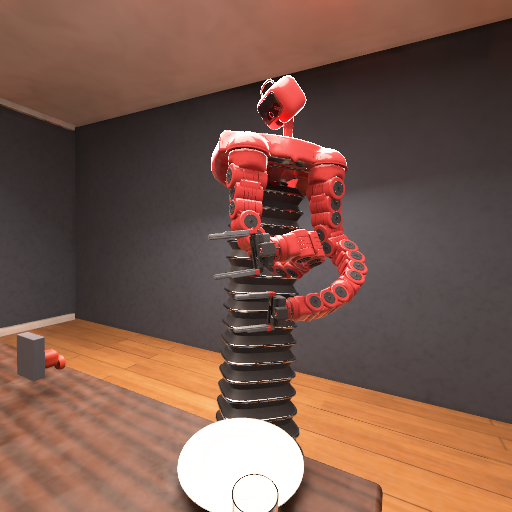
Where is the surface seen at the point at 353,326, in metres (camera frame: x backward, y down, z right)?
(-2.481, 0.622, 0.860)

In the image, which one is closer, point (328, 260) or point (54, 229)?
point (328, 260)

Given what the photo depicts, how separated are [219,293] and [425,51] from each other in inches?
109.82

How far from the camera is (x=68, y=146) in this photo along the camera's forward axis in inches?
160.36

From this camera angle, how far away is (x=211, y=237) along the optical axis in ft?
2.075

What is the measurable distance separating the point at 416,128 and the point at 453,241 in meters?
0.930

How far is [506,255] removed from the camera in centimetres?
199.9

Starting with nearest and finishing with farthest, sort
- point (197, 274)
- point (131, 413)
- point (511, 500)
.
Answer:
point (131, 413)
point (511, 500)
point (197, 274)

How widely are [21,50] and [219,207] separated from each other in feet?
7.088

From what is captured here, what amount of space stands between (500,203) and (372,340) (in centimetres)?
138.9

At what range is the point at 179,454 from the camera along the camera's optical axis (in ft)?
2.033

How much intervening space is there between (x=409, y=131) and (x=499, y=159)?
2.101 feet

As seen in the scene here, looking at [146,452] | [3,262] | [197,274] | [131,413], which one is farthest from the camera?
[3,262]

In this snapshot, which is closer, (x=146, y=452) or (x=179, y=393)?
(x=146, y=452)

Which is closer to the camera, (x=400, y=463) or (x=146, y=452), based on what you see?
(x=146, y=452)

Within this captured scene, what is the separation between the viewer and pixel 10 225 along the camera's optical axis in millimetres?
3509

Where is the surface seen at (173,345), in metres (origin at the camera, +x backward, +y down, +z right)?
(-3.312, 1.054, -0.972)

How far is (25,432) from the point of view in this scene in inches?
26.52

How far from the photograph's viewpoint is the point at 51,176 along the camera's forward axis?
3.894 metres

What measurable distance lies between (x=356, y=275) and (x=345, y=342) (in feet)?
5.774

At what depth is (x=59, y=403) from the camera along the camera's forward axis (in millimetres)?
794

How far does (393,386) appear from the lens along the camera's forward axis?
235.3 centimetres

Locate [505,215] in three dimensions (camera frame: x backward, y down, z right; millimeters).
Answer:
(-1994, -287, 1770)
